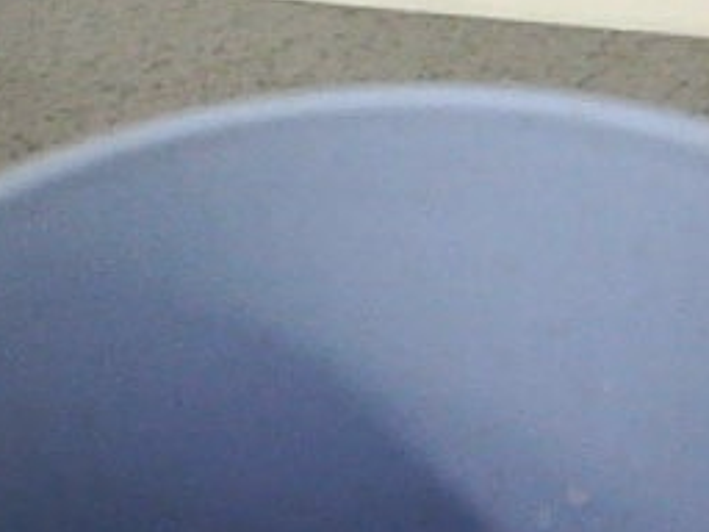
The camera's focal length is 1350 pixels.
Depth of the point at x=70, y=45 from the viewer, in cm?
~38.0 cm
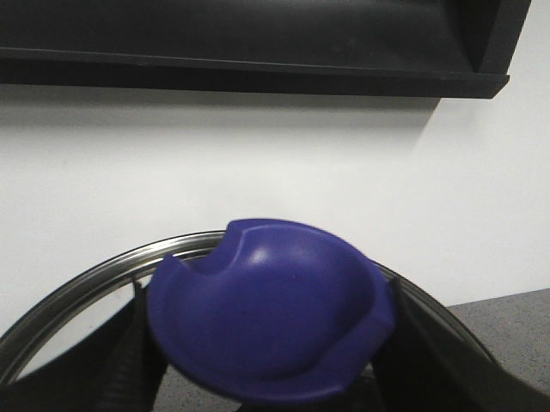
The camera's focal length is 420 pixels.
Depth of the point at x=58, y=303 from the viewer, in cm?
~14.9 cm
